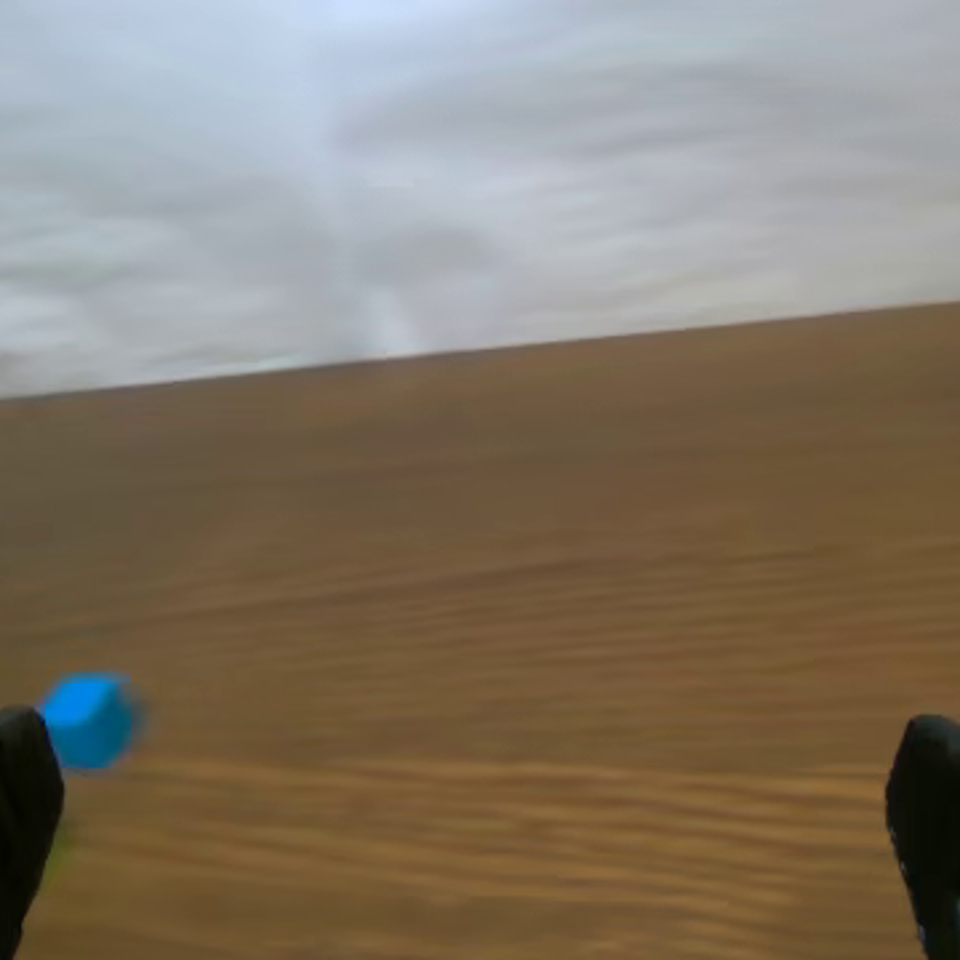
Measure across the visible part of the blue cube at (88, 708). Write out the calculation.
Real size ≈ 4.1 cm
Edges: (76, 675), (111, 767)
Apparent size = √((111 − 76)² + (767 − 675)²) = 98 px
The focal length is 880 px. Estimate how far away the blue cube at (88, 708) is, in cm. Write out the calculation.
Depth = focal length × real size / apparent size = 880 × 4.1 / 98 = 36.8 cm
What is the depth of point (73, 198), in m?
0.65
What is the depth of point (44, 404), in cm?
73.4
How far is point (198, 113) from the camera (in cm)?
59.7
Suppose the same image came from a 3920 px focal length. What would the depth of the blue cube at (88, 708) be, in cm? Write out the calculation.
Depth = focal length × real size / apparent size = 3920 × 4.1 / 98 = 164.0 cm
